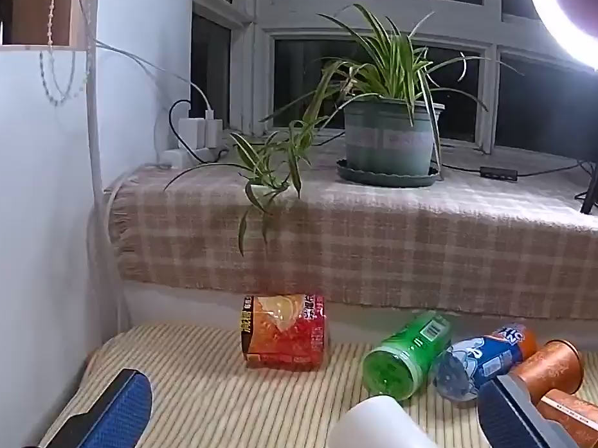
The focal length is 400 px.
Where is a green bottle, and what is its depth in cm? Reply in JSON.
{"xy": [397, 366], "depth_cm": 39.5}
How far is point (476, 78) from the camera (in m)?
1.051
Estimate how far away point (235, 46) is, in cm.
103.4
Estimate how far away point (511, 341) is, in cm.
41.6
